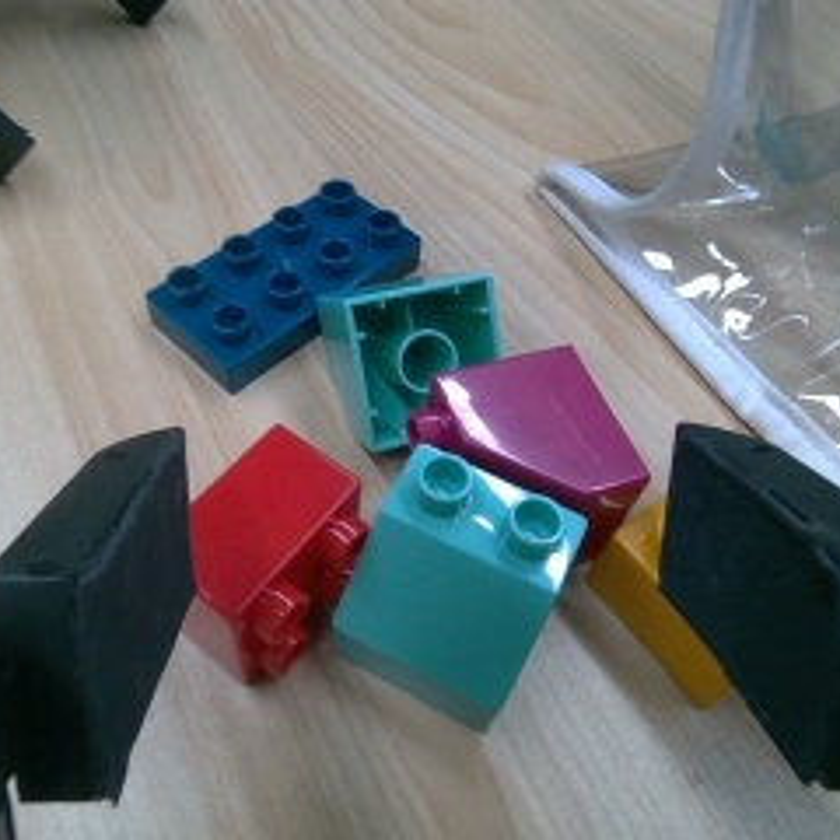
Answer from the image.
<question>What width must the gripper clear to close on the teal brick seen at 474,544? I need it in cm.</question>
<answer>Probably around 3.0 cm.</answer>
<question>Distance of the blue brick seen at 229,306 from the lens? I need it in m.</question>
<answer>Looks like 0.171 m.</answer>
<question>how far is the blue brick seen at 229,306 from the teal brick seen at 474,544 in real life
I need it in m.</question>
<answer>Straight line: 0.082 m.</answer>
